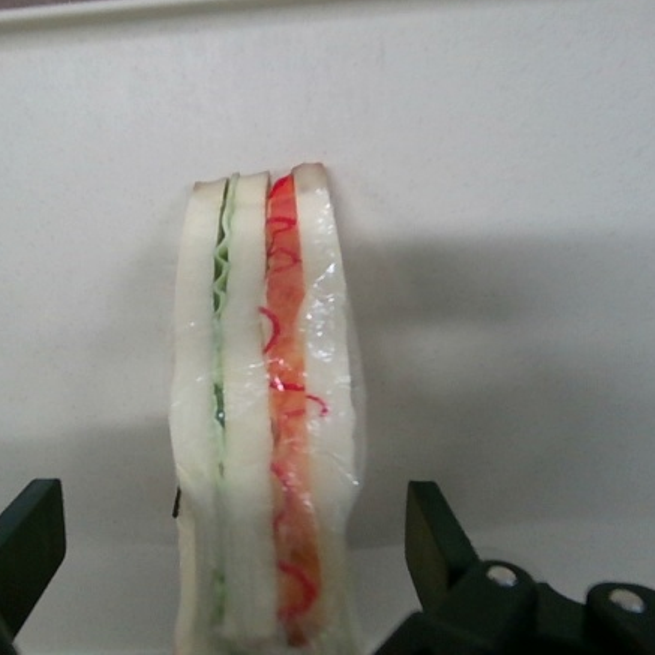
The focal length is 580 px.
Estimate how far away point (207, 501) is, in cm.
13.4
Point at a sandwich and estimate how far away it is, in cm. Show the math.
Location: (267, 417)
Opposite edges: (170, 409), (358, 409)
Span in pixels = 358 − 170 = 188 px
Real span ≈ 4.5 cm
Depth = focal length × real span ÷ span in pixels = 580 × 4.5 ÷ 188 = 13.9 cm
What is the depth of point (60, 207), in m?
0.21
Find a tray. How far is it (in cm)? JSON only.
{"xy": [547, 236], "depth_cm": 20.1}
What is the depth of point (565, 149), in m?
0.19
